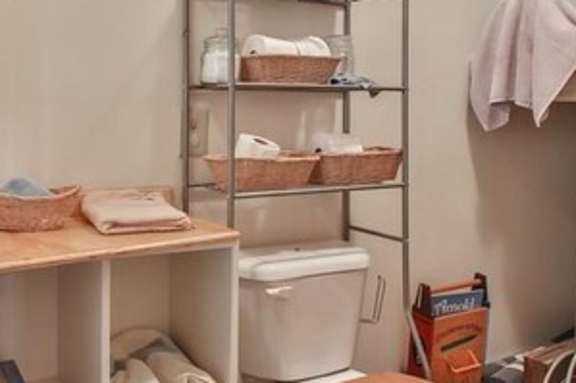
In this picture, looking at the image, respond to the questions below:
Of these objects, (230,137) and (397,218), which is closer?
(230,137)

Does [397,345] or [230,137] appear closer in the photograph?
[230,137]

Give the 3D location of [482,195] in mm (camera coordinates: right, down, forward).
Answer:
(719, 2, 2609)

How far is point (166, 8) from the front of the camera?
178cm

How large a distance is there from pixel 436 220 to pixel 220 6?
1130mm

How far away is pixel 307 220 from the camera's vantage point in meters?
2.15

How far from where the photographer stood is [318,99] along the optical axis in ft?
6.98

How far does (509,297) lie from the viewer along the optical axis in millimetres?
2744

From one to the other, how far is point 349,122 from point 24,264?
1.24 meters

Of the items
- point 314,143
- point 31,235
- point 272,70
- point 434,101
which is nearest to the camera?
point 31,235

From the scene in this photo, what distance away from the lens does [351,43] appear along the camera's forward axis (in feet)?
6.68

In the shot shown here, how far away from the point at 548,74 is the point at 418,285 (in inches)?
32.9

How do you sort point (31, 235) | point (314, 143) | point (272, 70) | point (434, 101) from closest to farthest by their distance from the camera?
point (31, 235), point (272, 70), point (314, 143), point (434, 101)

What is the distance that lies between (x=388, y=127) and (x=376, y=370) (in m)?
0.82

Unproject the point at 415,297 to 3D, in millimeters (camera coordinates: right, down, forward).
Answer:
(433, 359, 2446)

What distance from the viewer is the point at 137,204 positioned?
161 cm

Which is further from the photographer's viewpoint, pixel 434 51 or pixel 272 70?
pixel 434 51

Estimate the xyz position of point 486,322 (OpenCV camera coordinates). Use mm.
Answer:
(697, 456, 2556)

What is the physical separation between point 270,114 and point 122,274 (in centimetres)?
66

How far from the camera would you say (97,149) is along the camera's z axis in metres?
1.71

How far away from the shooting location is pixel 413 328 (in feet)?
6.99

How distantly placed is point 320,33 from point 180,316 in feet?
3.24

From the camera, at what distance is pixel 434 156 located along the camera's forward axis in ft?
8.04
